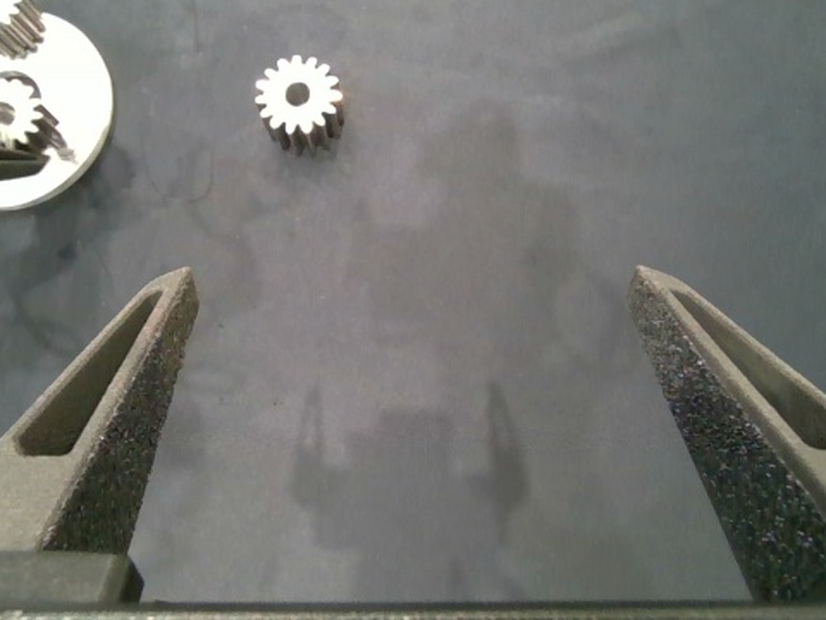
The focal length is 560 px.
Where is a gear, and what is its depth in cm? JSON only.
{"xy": [302, 97], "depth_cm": 33.2}
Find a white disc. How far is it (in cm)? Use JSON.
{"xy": [67, 69], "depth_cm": 36.7}
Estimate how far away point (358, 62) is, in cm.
35.9
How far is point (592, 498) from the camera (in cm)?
30.9
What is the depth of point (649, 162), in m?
0.34
